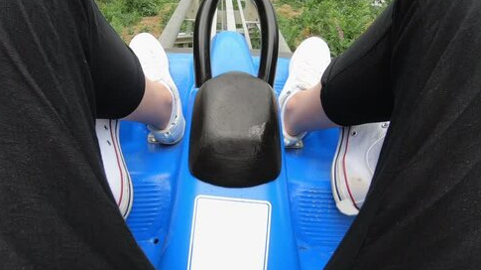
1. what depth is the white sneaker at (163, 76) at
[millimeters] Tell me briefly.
1132mm, roughly.
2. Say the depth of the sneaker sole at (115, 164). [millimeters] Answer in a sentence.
It's roughly 964mm from the lens.
